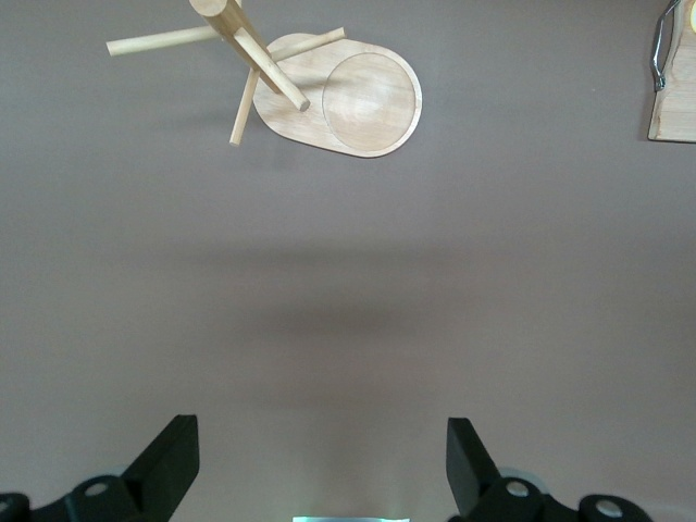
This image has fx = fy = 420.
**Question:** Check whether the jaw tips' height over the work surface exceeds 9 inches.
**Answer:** yes

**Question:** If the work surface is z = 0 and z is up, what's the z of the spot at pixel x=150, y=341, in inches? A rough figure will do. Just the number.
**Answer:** 0

